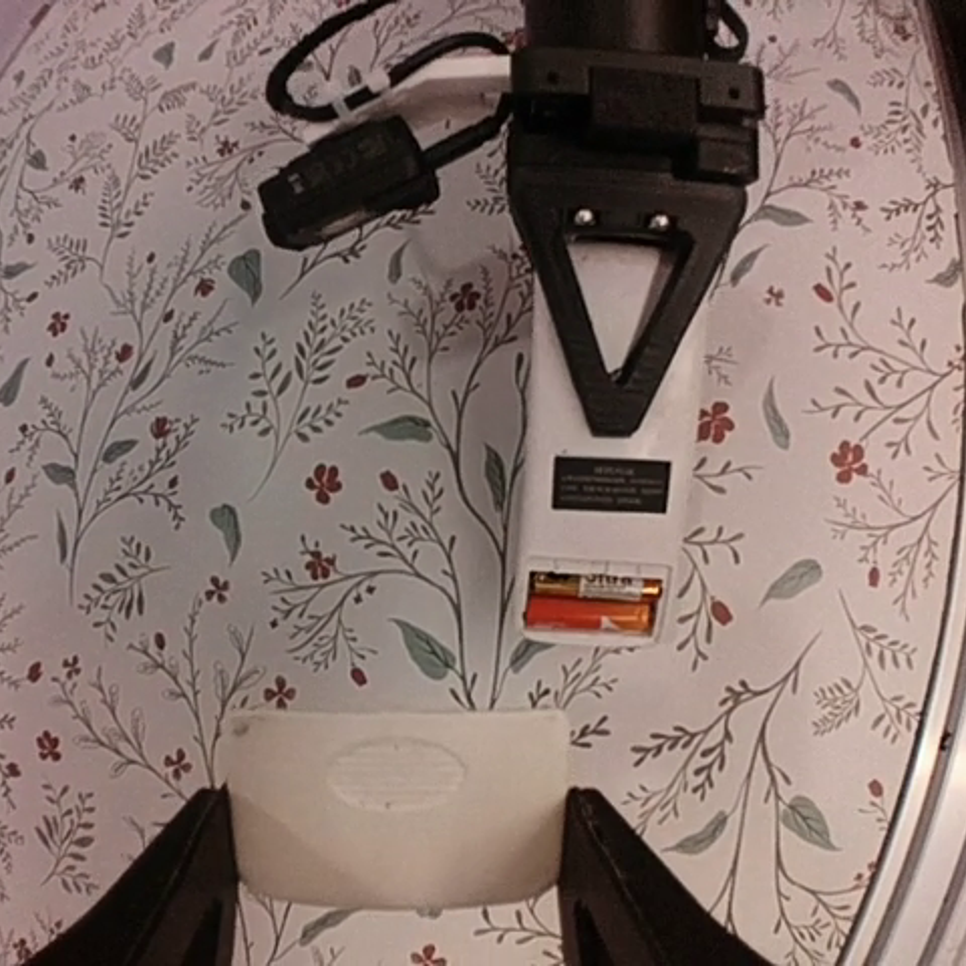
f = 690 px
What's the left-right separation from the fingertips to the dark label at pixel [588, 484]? 5.8 cm right, more or less.
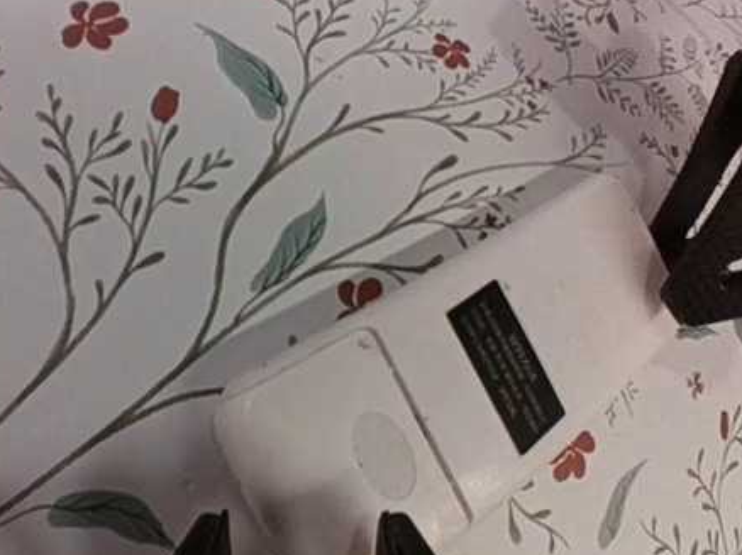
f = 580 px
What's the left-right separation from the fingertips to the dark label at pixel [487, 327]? 4.0 cm right, more or less.
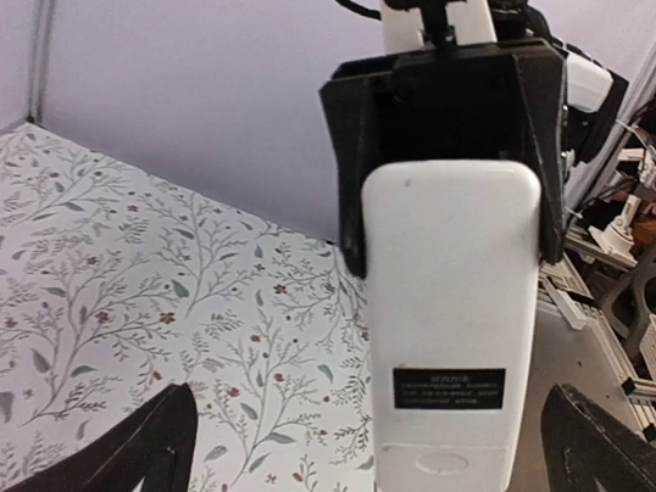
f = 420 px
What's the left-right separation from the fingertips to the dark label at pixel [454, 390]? 2.8 cm right, more or less.
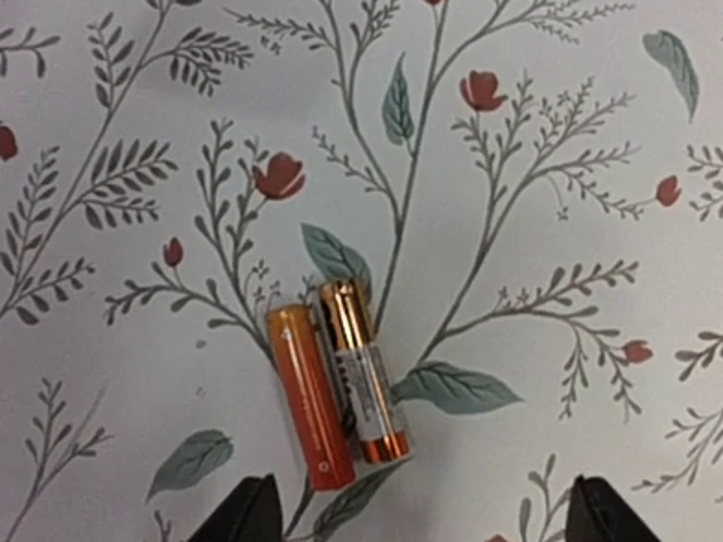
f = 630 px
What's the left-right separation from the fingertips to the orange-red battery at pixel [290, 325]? 3.0 cm left, more or less.
